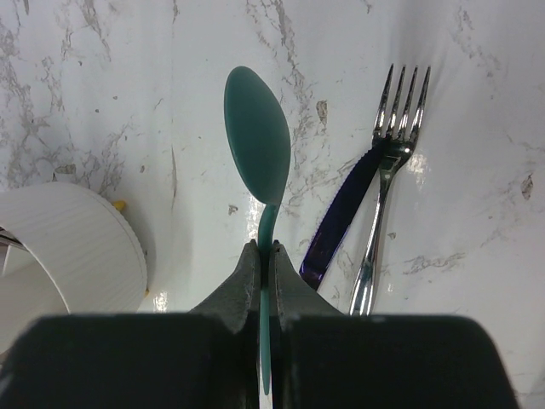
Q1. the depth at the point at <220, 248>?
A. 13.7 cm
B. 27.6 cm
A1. B

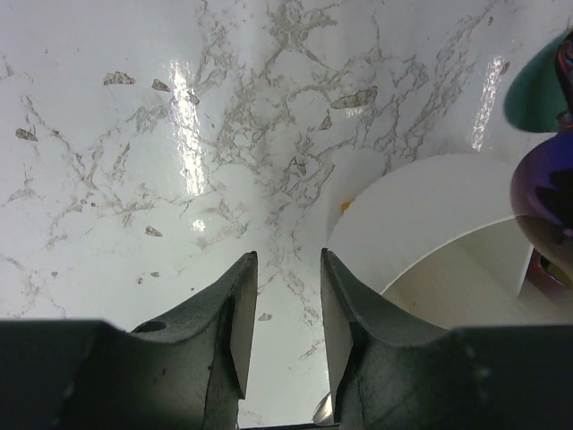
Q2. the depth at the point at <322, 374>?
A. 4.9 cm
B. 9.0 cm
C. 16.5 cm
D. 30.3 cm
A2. D

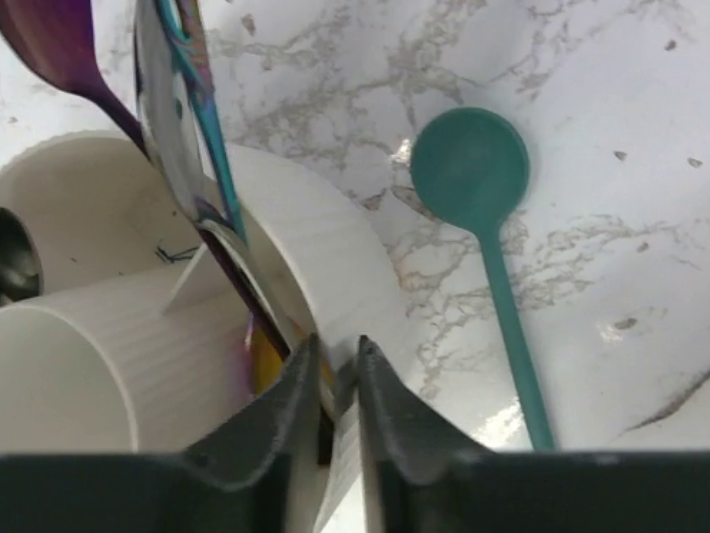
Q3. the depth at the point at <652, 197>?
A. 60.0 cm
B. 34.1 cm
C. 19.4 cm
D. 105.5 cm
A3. C

